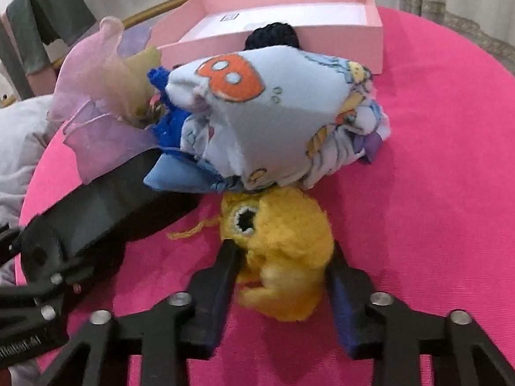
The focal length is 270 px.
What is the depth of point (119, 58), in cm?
13.2
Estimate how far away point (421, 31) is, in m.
0.27
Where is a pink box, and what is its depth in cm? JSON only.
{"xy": [325, 27], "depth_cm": 19.3}
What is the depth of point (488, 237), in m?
0.12
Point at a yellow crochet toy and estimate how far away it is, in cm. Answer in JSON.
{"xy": [282, 243], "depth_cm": 9.6}
